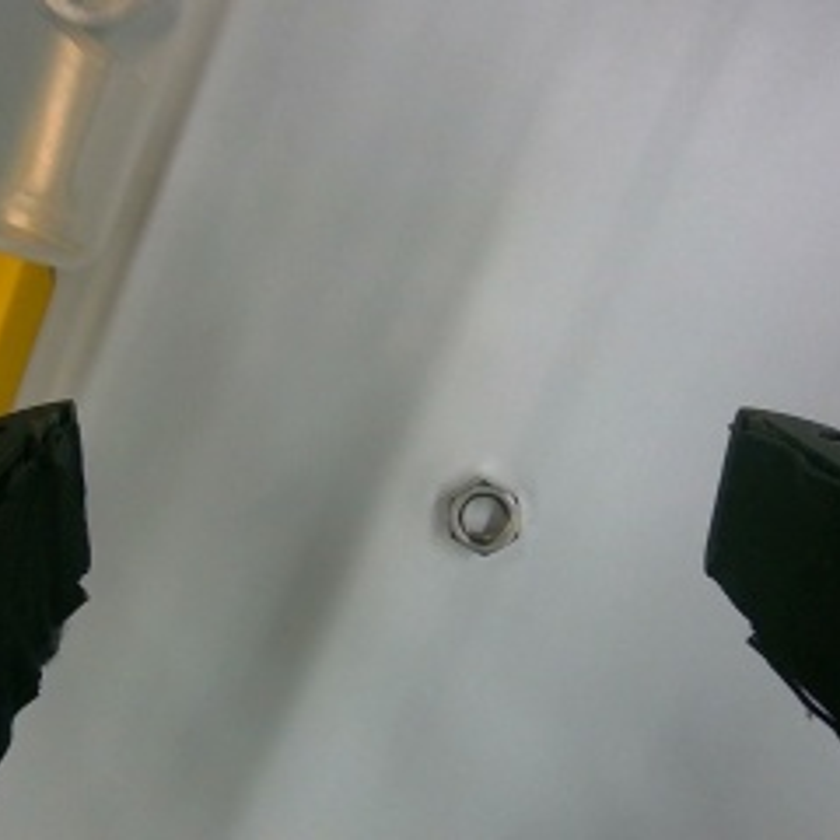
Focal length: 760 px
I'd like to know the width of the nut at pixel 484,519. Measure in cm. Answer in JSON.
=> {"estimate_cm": 2.2}
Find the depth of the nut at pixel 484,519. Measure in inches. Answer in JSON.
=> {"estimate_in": 9.4}
